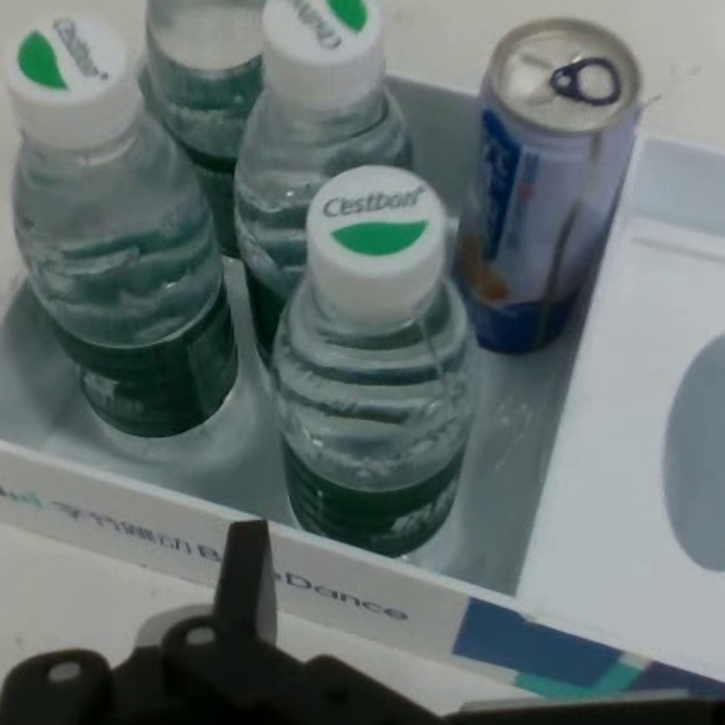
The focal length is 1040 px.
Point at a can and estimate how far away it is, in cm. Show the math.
Pixel: (545, 181)
Endpoints: (475, 176), (617, 198)
Apparent size = sqrt((617 - 475)**2 + (198 - 176)**2) = 144 px
Actual size ~ 4.9 cm
Distance = focal length * actual size / apparent size = 1040 * 4.9 / 144 = 35.4 cm
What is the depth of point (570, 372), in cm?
35.3
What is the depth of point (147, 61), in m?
0.353
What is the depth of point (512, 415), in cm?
41.9
